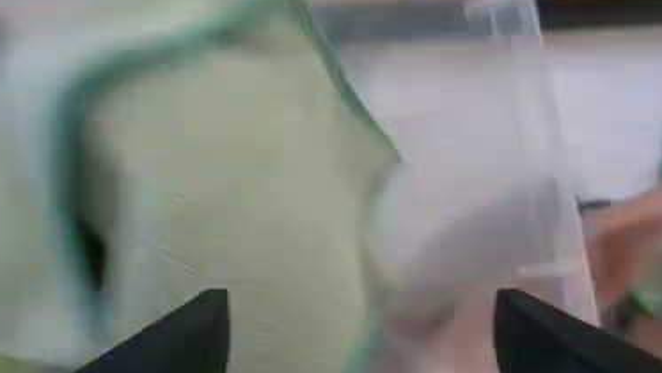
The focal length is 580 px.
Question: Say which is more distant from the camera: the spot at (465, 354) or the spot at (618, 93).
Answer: The spot at (618, 93).

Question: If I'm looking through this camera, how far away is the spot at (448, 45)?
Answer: Approximately 13.2 in.

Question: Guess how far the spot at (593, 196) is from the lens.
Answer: Approximately 13.7 in.

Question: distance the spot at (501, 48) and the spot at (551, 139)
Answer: Approximately 2.4 in.

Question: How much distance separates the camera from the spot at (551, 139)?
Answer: Approximately 13.6 in.

